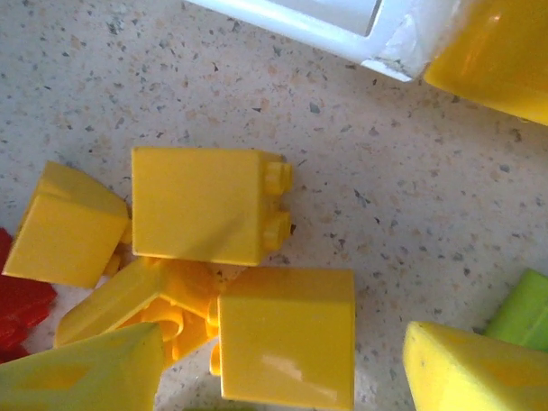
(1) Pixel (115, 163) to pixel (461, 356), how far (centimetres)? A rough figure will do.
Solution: 13
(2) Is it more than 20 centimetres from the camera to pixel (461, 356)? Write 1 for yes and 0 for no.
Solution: 0
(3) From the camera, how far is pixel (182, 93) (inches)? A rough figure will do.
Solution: 5
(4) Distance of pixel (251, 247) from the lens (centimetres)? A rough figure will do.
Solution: 10
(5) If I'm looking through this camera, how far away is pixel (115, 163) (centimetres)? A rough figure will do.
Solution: 14
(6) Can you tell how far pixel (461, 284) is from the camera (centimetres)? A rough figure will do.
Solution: 12
